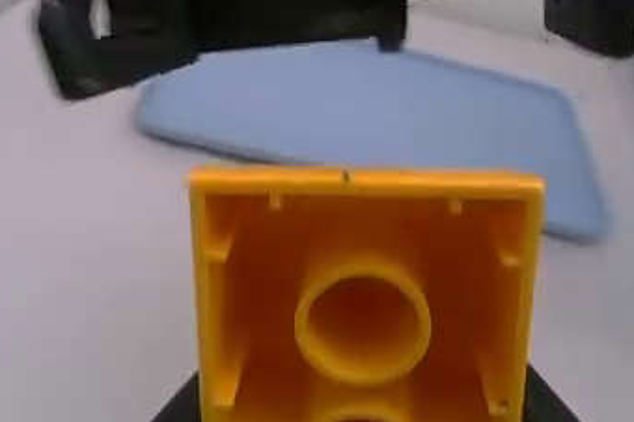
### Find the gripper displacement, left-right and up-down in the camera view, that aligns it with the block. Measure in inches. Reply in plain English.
To point right at the block, I need to shift 0.0 in to the right and 0.7 in up.

